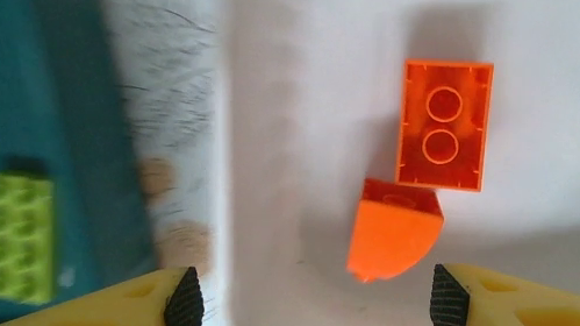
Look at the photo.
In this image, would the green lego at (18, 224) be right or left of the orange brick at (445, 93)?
left
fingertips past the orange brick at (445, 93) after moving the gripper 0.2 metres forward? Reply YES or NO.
YES
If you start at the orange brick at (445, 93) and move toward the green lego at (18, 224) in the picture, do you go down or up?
down
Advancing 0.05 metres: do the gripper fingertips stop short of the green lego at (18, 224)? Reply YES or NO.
YES
